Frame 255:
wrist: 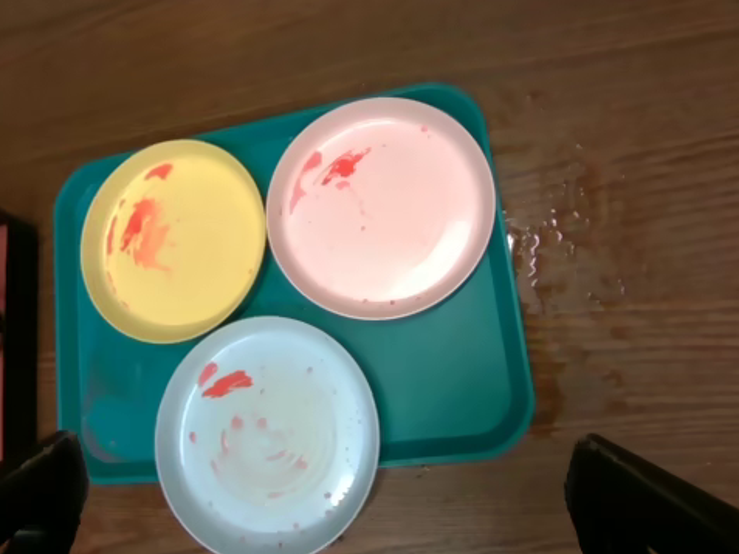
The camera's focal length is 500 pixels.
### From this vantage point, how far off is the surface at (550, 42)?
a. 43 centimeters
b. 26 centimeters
a

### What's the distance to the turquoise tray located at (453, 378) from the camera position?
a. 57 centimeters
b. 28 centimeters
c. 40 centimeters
c

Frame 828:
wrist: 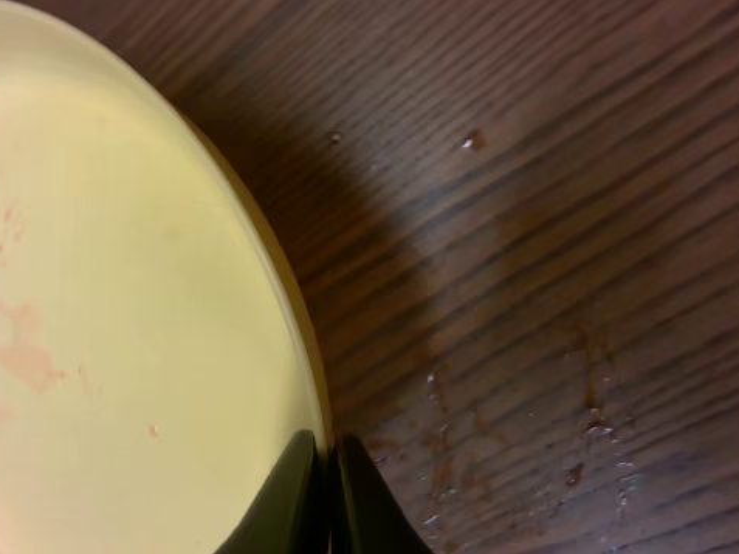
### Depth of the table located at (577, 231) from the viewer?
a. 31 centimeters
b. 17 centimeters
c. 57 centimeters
b

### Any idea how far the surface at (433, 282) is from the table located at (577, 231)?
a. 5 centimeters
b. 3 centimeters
a

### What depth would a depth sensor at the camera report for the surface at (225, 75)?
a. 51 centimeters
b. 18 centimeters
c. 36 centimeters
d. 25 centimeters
b

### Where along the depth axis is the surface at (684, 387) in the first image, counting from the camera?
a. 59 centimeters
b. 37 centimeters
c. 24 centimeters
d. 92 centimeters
b

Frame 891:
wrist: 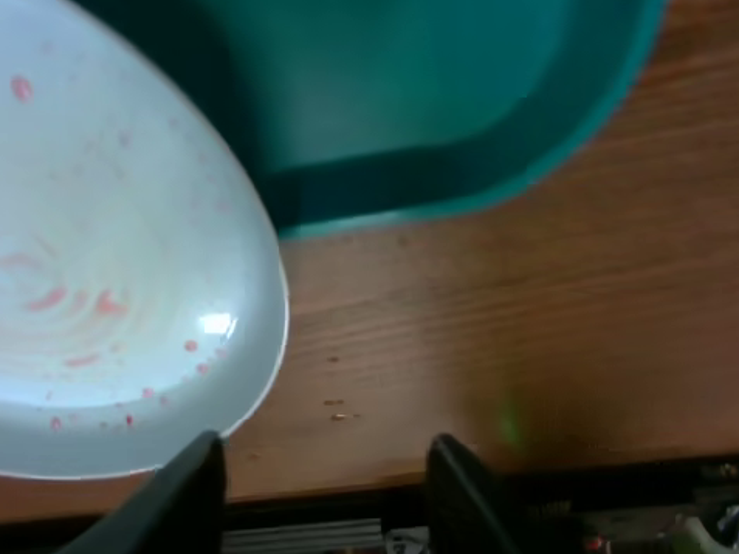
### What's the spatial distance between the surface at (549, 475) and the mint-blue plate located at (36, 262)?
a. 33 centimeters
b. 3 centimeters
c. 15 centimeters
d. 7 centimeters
a

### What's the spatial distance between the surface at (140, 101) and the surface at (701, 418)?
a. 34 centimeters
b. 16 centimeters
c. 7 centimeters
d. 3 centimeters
a

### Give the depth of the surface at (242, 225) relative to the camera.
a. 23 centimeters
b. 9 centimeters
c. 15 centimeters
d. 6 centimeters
c

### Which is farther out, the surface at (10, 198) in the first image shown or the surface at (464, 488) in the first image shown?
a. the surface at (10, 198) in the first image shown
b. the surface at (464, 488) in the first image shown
a

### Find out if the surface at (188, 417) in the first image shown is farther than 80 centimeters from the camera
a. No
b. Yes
a

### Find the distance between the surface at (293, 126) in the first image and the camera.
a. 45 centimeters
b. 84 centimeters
a

